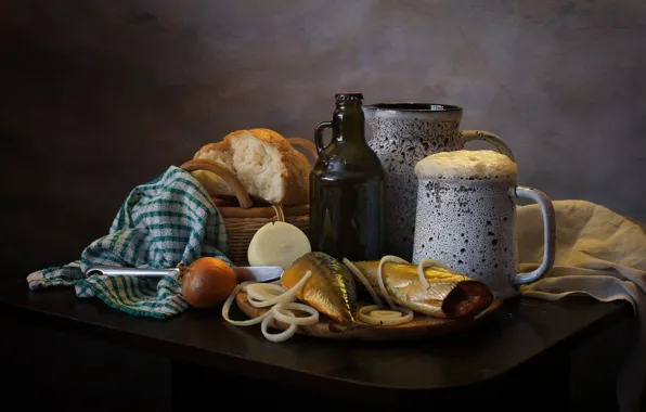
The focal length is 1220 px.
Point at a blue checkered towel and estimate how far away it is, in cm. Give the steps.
Pixel: (146, 244)
Edges: (29, 287), (211, 203)
Apparent span = √((211 - 29)² + (287 - 203)²) = 200 px
Actual span ≈ 29.5 cm
Depth = focal length × actual span / apparent span = 1220 × 29.5 / 200 = 179.9 cm
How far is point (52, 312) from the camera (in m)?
1.624
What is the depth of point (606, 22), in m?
1.996
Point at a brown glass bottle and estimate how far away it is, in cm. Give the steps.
Pixel: (346, 187)
Edges: (344, 93), (348, 258)
Apparent span = √((348 - 344)² + (258 - 93)²) = 165 px
Actual span ≈ 23.0 cm
Depth = focal length × actual span / apparent span = 1220 × 23.0 / 165 = 170.1 cm
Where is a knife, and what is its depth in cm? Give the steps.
Pixel: (159, 273)
Edges: (86, 271), (281, 273)
Apparent span = √((281 - 86)² + (273 - 271)²) = 195 px
Actual span ≈ 27.0 cm
Depth = focal length × actual span / apparent span = 1220 × 27.0 / 195 = 168.9 cm
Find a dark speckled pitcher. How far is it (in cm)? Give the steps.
Pixel: (410, 149)
Edges: (386, 250), (431, 103)
Apparent span = √((431 - 386)² + (250 - 103)²) = 154 px
Actual span ≈ 22.2 cm
Depth = focal length × actual span / apparent span = 1220 × 22.2 / 154 = 175.9 cm
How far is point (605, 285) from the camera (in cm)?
166.9
